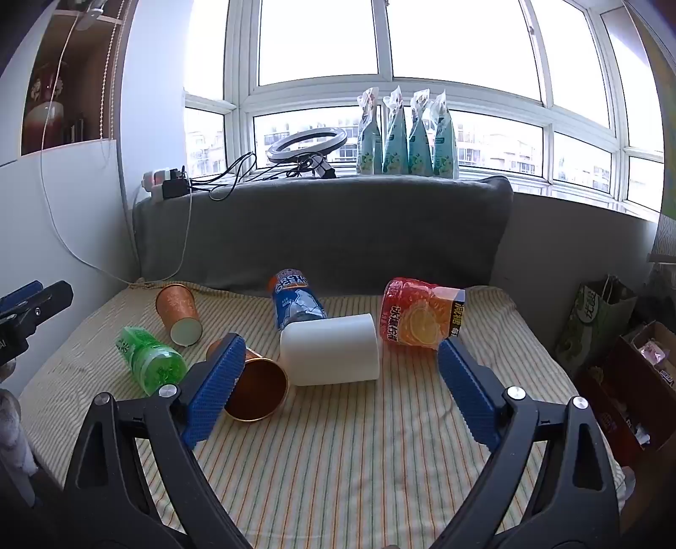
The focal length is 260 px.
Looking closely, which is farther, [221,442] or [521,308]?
[521,308]

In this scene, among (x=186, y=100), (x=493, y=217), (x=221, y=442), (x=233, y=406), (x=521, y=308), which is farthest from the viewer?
(x=186, y=100)

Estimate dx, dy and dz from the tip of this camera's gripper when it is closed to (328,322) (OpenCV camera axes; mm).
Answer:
(-12, 19, 129)

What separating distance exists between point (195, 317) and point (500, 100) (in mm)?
1418

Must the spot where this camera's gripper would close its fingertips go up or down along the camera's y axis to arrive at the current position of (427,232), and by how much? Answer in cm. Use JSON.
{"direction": "up", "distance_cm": 9.6}

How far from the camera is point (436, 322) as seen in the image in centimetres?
26.0

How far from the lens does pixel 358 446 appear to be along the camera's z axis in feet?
0.608

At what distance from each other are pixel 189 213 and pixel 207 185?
8.3 centimetres

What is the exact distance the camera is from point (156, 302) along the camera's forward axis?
330mm

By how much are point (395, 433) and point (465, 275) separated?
34.5 centimetres

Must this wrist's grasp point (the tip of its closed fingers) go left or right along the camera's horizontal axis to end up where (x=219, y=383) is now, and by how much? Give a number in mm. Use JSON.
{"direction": "left", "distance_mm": 45}

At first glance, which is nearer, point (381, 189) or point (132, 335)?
point (132, 335)

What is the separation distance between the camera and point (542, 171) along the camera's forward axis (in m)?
0.995

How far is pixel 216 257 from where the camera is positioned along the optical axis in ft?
1.579

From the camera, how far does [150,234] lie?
0.490 meters

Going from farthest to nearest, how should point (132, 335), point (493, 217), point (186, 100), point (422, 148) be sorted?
point (186, 100), point (422, 148), point (493, 217), point (132, 335)

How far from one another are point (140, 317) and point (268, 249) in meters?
0.286

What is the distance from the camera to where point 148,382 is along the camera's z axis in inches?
7.67

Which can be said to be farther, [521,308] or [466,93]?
[466,93]

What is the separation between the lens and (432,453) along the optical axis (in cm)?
16.8

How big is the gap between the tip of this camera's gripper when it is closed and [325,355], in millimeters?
113

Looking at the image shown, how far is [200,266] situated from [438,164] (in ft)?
1.898

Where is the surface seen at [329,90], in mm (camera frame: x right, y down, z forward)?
(-44, -784, 968)

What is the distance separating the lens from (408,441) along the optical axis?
18.4 cm

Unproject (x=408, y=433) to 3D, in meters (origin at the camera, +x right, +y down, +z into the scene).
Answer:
(0.061, 0.149, 0.192)

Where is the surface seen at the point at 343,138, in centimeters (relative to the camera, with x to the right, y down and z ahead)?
(1.1, -35.5, 66.3)

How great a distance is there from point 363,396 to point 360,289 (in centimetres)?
25.2
